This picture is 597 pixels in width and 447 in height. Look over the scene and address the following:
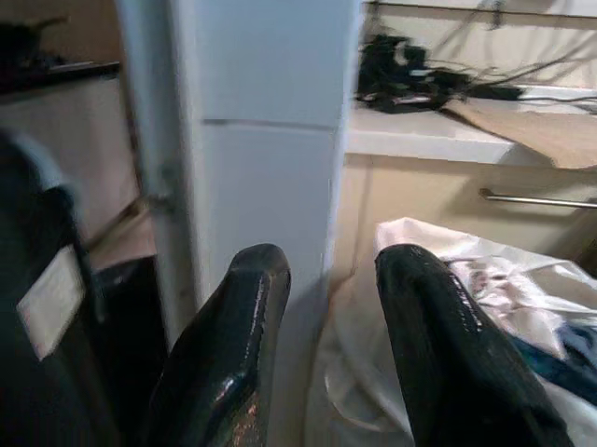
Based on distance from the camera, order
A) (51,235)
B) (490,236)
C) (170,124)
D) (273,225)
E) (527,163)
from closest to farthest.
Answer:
(51,235) < (170,124) < (273,225) < (527,163) < (490,236)

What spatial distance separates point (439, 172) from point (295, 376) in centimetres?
37.2

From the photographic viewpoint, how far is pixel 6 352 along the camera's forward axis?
0.209m

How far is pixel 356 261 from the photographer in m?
0.666

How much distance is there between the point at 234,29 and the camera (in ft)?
0.931

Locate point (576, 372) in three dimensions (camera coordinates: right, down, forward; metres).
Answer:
(0.185, 0.098, 0.251)

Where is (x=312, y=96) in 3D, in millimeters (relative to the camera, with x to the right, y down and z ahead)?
(9, -107, 308)

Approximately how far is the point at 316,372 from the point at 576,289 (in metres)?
0.369

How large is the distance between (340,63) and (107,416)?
375 millimetres

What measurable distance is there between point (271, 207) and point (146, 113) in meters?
0.134

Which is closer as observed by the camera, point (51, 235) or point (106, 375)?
point (51, 235)

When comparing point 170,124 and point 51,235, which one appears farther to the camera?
point 170,124

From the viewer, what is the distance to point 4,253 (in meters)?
0.208

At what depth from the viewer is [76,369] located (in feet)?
0.953

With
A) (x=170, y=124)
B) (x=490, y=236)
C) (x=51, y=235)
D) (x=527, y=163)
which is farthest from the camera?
(x=490, y=236)

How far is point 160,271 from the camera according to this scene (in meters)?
0.385

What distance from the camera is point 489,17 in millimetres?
894

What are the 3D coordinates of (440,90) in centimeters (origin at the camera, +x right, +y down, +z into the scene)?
(29.1, -28.4, 77.6)

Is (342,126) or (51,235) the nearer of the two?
(51,235)

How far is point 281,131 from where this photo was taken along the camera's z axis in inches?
12.68

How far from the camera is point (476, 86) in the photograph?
3.070ft

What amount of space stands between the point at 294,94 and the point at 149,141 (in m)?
0.128

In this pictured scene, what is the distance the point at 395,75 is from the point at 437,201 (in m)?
0.375
